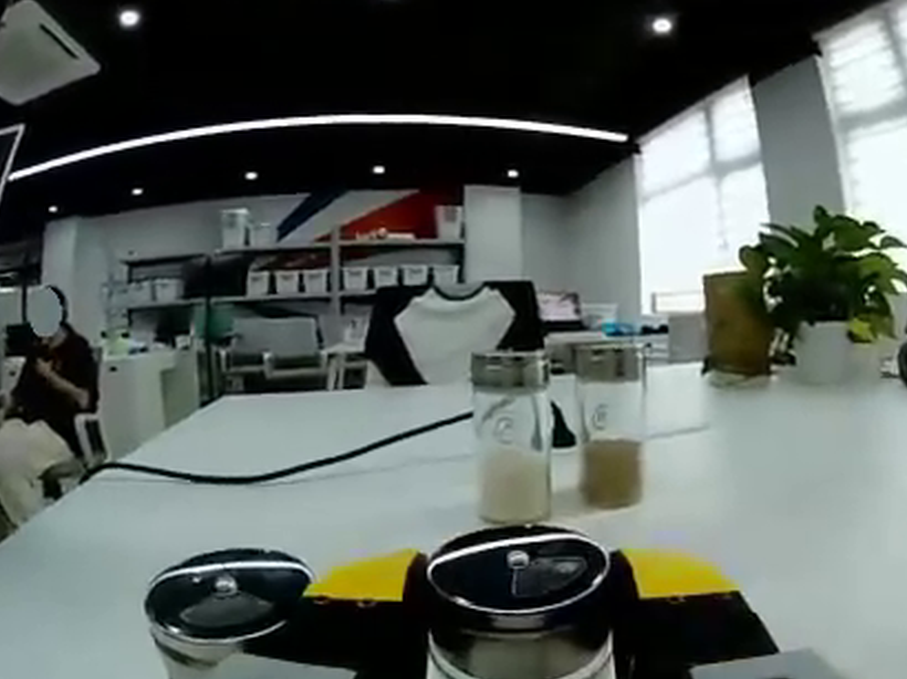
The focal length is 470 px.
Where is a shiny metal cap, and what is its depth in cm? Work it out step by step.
Position in the image: (496, 370)
Endpoints: (472, 370), (547, 370)
Size in the image = 547 - 472 = 75 px
Real size ≈ 5.0 cm
Depth = focal length * real size / size in the image = 470 * 5.0 / 75 = 31.3 cm
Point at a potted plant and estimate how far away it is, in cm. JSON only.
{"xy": [826, 281], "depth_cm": 77.3}
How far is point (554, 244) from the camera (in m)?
5.61
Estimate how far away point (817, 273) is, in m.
0.78
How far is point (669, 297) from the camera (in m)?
4.03
